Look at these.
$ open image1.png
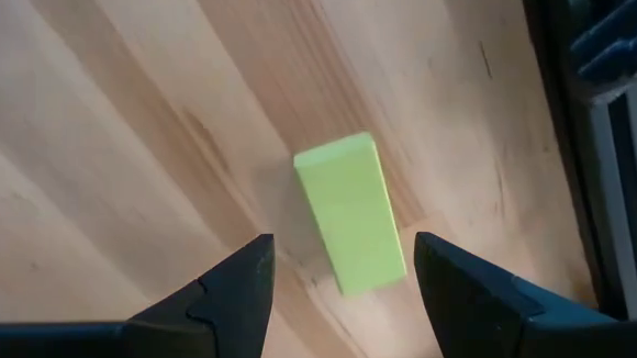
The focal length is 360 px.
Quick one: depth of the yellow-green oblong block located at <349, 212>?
5.4 inches

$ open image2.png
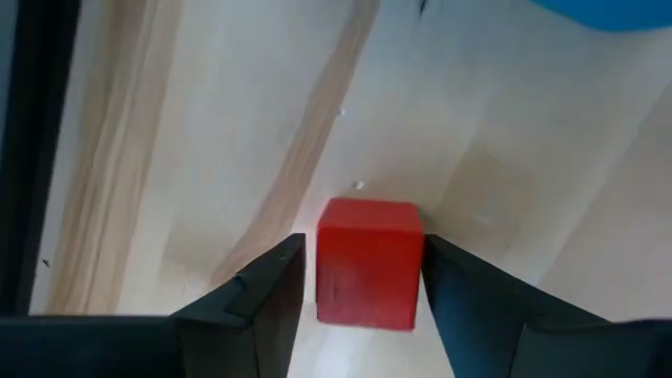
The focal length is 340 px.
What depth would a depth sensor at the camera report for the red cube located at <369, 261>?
3.6 inches

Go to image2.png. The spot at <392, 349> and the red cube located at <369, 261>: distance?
2.2 inches

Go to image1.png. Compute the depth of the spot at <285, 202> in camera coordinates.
5.8 inches

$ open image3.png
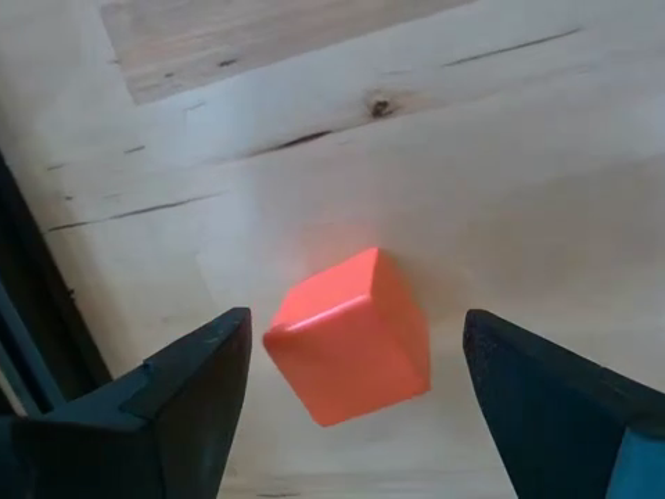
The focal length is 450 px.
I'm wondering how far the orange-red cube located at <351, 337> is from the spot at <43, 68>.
4.4 inches

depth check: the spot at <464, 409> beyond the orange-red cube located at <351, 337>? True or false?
true

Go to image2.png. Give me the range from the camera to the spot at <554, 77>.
3.9 inches

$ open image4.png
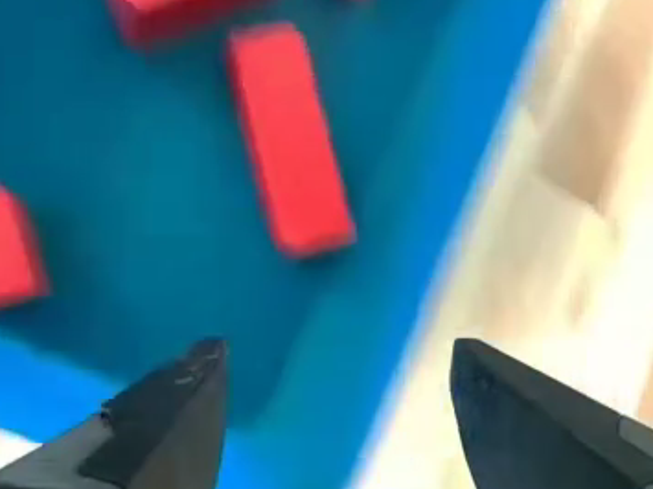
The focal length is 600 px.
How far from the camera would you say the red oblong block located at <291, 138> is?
7.9 inches

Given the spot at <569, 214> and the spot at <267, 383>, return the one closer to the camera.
the spot at <267, 383>

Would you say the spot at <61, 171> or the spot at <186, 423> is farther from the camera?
the spot at <61, 171>

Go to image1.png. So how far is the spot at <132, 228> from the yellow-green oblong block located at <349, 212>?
3.5 inches

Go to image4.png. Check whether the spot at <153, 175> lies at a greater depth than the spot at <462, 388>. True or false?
true

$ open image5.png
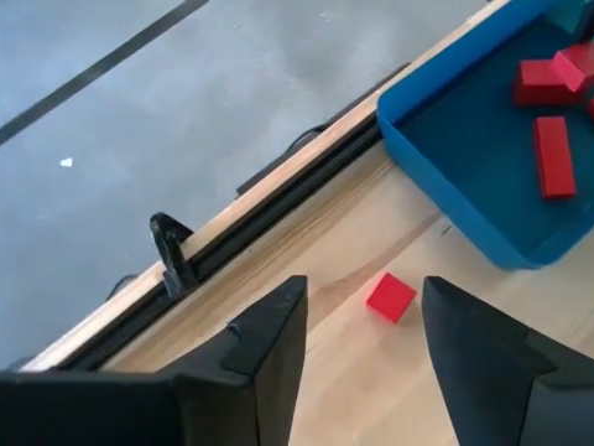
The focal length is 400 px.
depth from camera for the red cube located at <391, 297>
12.2 inches

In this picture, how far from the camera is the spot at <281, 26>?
62.1 inches

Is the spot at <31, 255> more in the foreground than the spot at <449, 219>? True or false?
false

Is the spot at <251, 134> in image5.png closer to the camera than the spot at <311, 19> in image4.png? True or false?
false

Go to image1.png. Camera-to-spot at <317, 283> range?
6.5 inches

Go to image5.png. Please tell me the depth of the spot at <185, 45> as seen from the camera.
64.4 inches

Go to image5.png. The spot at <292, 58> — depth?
59.8 inches

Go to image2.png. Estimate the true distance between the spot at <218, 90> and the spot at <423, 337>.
4.5 inches

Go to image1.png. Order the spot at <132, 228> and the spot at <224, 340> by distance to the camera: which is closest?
the spot at <224, 340>

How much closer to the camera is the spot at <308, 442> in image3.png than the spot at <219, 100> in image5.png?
53.8 inches

